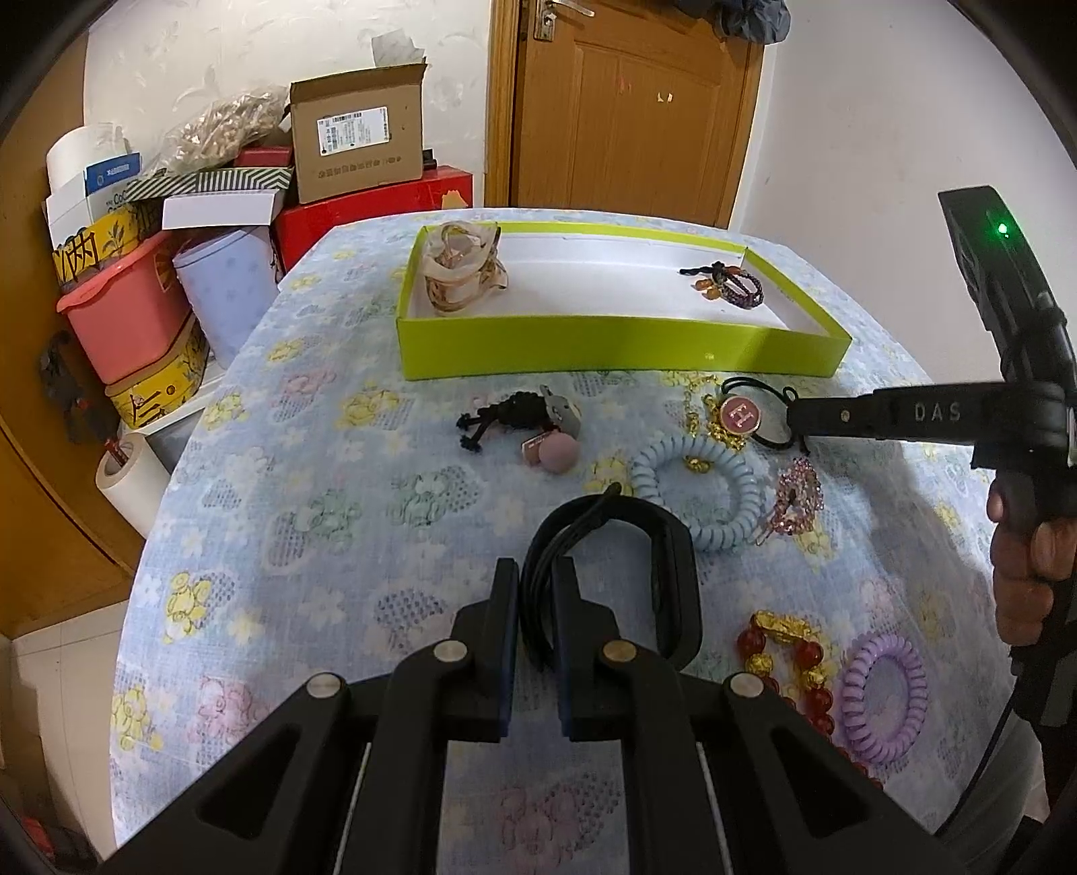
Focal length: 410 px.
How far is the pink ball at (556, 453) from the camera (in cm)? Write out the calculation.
Actual size ≈ 1.6 cm
Edges: (546, 469), (569, 435)
Apparent size = sqrt((569 - 546)^2 + (469 - 435)^2) = 41 px
Distance from the camera = focal length * actual size / apparent size = 410 * 1.6 / 41 = 16.0 cm
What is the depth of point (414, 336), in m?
0.174
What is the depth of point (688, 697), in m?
0.065
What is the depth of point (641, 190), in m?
0.983
